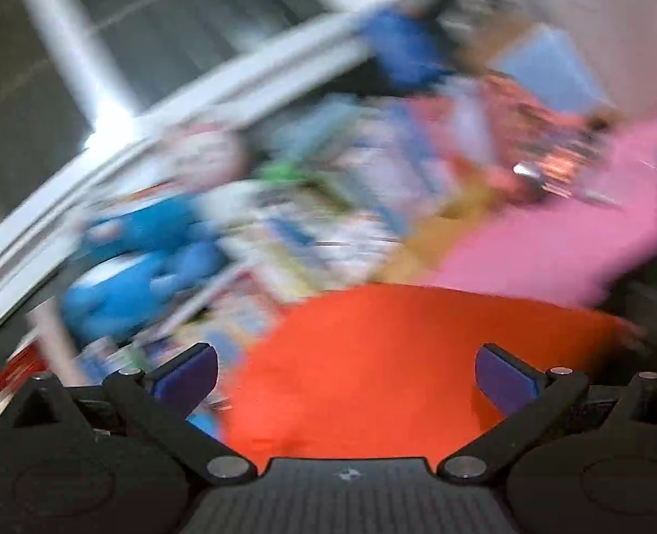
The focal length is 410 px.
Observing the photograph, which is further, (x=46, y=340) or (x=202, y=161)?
(x=202, y=161)

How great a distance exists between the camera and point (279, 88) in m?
0.880

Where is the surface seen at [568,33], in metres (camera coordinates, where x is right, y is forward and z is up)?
(0.452, 0.574, 0.442)

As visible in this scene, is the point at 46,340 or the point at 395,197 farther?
the point at 395,197

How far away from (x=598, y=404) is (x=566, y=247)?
440mm

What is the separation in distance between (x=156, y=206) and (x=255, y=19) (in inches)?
26.13

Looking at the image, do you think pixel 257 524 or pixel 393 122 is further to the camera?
pixel 393 122

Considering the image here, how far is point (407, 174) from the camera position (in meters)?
0.772

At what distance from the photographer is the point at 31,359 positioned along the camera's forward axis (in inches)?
20.77

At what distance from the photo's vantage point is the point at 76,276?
0.631 meters

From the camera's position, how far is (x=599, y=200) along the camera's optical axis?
0.466m

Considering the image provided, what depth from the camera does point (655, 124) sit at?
19.53 inches

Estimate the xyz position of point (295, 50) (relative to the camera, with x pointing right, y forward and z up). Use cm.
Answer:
(-8.4, 86.7, 51.6)

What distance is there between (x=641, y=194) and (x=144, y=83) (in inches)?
41.39

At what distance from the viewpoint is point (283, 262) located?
0.732m

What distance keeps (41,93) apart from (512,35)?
3.753ft

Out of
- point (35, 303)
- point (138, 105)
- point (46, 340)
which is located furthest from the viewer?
point (138, 105)

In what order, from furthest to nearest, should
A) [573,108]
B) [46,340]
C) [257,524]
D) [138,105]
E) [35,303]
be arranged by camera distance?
[138,105] → [35,303] → [573,108] → [46,340] → [257,524]

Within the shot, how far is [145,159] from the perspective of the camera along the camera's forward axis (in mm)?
778

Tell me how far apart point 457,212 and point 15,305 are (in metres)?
0.961

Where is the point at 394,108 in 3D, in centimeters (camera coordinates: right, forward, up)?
(13.6, 79.4, 33.3)

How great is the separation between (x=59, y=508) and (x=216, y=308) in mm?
641

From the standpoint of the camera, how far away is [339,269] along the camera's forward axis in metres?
0.686
